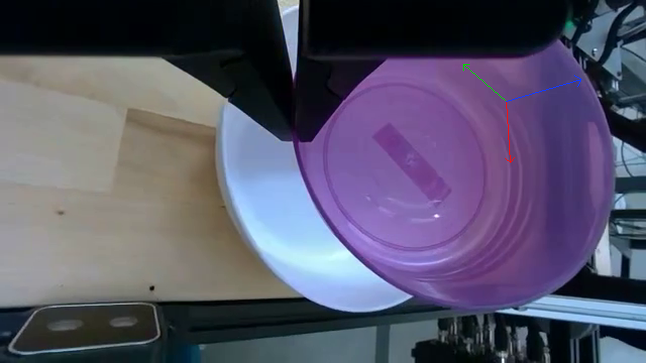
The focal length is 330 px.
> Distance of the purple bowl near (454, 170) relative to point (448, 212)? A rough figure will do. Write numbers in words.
two centimetres
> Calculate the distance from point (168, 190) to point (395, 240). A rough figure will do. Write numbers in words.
eleven centimetres
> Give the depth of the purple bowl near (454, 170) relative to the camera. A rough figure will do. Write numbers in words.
fourteen centimetres
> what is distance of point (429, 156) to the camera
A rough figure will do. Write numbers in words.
fourteen centimetres
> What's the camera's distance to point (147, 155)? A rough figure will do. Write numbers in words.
sixteen centimetres
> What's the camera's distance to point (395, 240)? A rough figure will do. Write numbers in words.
thirteen centimetres
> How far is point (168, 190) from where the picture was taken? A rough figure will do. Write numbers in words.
sixteen centimetres
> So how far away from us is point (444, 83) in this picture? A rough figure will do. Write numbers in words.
fourteen centimetres
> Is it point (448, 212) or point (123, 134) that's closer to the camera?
point (448, 212)
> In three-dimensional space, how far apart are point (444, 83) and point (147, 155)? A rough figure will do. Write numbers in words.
fifteen centimetres
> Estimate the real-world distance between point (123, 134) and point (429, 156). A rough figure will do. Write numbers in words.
fourteen centimetres
